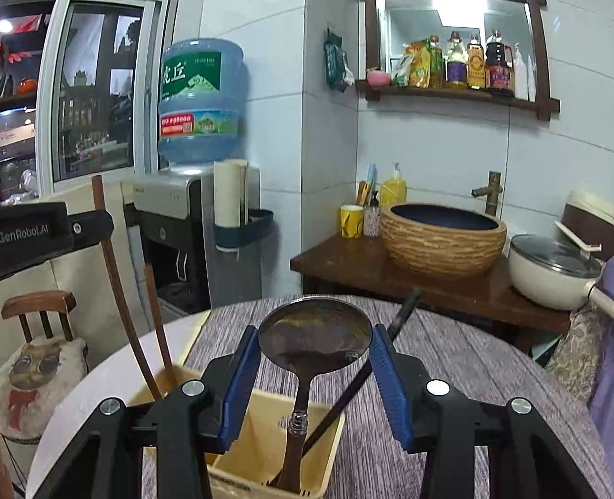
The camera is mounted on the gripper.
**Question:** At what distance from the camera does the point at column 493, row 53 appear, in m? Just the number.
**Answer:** 0.644

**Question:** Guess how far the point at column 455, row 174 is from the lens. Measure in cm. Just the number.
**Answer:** 93.5

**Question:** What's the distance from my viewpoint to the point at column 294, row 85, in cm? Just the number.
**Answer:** 74.7

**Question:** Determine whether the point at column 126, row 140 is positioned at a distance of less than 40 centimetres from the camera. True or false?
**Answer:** False.

